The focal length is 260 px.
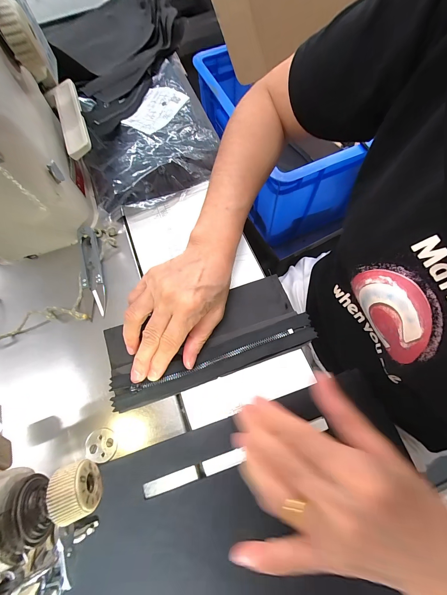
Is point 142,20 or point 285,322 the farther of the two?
point 142,20

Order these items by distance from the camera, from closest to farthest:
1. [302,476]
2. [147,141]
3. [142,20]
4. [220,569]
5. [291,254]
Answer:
[302,476] → [220,569] → [147,141] → [142,20] → [291,254]

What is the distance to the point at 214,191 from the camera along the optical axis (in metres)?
0.262

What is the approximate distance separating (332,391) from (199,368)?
0.371 feet

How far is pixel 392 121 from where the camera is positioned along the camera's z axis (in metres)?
0.202

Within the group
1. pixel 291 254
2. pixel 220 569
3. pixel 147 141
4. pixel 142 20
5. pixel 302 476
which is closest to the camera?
pixel 302 476

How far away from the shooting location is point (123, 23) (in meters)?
0.384

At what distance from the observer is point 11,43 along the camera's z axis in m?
0.203

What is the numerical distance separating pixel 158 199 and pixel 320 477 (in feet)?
0.969

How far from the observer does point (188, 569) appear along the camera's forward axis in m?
0.190

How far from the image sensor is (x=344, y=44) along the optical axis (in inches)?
8.23

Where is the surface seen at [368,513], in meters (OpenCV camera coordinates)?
(0.070, 0.104, 0.124)

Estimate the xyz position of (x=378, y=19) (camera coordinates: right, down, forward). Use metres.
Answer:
(0.112, -0.201, 0.186)

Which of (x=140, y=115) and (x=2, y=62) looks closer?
(x=2, y=62)

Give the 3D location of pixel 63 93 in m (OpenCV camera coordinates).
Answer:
(-0.172, -0.220, 0.277)

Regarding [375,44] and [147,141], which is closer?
[375,44]

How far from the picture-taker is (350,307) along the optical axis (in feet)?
0.900

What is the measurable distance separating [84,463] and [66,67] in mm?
446

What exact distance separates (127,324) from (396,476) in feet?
0.681

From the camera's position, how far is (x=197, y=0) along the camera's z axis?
4.656 feet

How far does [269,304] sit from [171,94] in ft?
0.984

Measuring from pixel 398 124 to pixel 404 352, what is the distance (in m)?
0.177

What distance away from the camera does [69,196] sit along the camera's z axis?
257 millimetres
